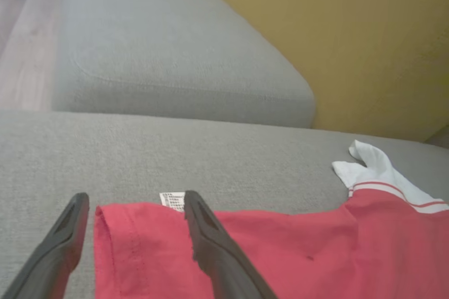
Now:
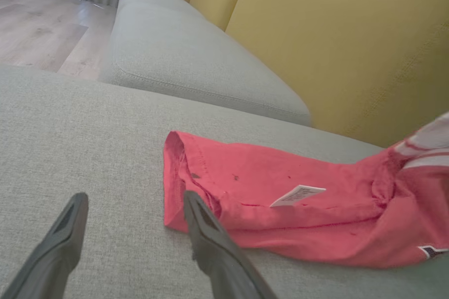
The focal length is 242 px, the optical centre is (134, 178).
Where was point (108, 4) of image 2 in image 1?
out of view
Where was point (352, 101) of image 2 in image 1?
[365, 81]
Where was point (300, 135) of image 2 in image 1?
[332, 171]
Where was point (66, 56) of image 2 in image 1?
[14, 26]
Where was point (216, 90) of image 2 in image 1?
[208, 86]
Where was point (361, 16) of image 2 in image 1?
out of view
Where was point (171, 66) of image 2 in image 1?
[148, 59]
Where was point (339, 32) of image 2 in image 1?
out of view
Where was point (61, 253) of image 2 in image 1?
on the gripper
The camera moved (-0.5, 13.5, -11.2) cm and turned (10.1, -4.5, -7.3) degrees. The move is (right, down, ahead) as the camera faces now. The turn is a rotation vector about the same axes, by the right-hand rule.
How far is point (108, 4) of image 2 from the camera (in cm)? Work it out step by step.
Match in image 1: out of view, so can't triangulate
Depth by eye: about 313.5 cm
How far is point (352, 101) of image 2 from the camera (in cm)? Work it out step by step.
Match in image 1: (365, 81)
Lens distortion: too large to triangulate
Depth by eye: about 56.3 cm
